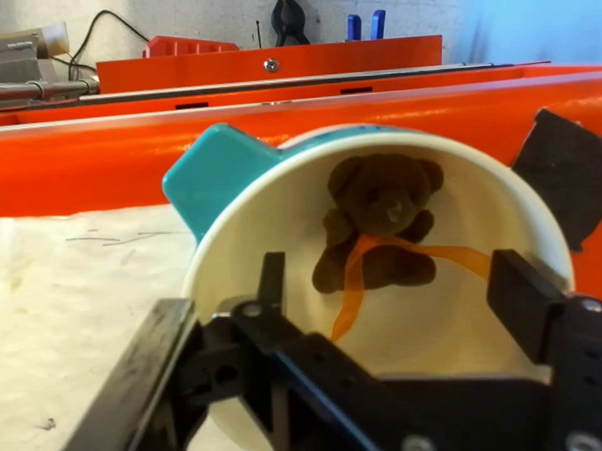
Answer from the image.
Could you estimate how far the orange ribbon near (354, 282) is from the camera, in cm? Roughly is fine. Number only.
17
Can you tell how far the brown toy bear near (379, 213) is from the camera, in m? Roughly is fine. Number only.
0.16
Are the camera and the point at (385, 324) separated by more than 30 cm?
no
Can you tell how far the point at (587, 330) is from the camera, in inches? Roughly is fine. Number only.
4
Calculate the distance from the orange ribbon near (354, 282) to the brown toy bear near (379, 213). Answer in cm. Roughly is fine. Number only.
3
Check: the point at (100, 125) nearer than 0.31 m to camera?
yes
